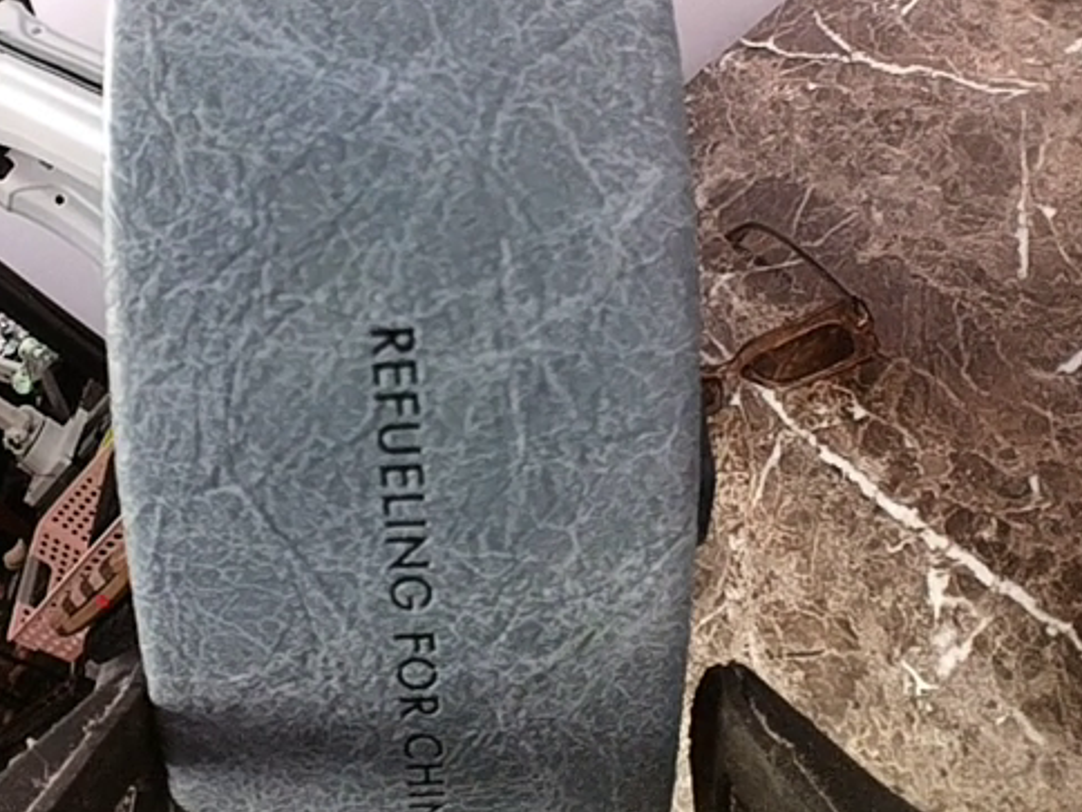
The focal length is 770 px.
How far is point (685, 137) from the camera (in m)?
0.081
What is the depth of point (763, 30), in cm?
55.7
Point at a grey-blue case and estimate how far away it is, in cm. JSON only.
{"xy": [401, 260], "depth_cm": 7.9}
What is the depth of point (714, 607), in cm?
30.7
